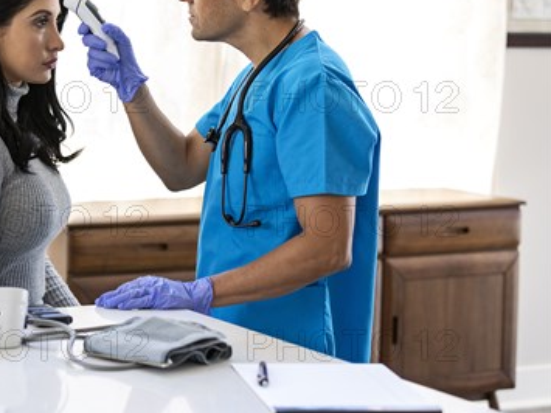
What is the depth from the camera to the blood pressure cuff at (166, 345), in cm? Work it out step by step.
Opposite edges: (86, 334), (232, 354)
True span parallel to the image plane ≈ 20.7 cm
Span in pixels = √((232 - 86)² + (354 - 334)²) = 147 px
Focal length ≈ 1380 px
Distance from the camera = focal length · true span / span in pixels = 1380 · 20.7 / 147 = 194.3 cm
